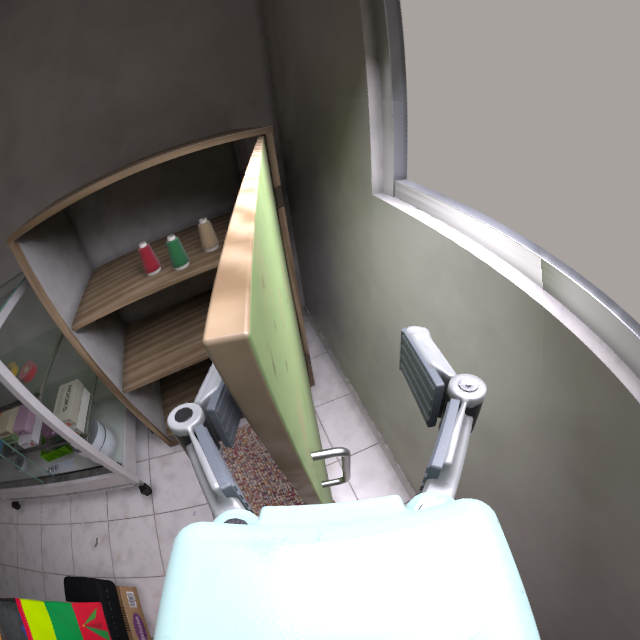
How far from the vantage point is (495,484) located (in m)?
0.44

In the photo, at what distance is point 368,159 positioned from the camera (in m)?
0.55

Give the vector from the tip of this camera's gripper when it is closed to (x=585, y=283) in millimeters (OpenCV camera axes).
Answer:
(333, -68, 112)

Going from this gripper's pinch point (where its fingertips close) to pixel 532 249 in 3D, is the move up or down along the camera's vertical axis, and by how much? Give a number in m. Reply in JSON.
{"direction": "up", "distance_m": 0.119}

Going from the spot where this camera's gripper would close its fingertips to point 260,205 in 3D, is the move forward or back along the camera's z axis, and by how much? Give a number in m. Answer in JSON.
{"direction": "forward", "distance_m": 0.073}

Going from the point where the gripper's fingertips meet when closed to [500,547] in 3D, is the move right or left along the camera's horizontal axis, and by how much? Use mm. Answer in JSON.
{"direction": "right", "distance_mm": 32}

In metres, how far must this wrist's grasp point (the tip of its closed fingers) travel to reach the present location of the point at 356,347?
0.95

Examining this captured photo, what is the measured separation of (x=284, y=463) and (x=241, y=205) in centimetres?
16.6

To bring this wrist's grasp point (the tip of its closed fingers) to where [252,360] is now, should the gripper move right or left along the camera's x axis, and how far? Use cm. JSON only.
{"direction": "left", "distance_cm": 2.3}

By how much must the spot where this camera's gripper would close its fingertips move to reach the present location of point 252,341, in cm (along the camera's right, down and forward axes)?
(-2.2, -1.5, -4.9)

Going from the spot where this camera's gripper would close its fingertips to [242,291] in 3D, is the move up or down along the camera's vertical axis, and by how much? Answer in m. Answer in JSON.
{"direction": "up", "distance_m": 0.032}

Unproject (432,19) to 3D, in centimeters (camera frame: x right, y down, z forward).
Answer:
(19.3, -51.5, 26.2)

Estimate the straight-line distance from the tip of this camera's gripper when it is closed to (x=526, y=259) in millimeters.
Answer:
356

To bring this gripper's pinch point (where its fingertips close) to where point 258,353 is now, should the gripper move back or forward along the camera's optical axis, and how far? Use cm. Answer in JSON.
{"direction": "back", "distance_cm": 4.3}

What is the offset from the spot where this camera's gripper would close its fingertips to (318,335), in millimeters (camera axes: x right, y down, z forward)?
(-10, 68, 1516)

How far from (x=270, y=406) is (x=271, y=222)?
0.975ft

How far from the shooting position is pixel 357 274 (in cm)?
83.8

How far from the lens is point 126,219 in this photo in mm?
963

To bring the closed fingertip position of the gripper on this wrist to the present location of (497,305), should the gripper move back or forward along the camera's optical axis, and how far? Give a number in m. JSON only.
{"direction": "forward", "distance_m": 0.227}

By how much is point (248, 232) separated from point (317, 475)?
0.27m
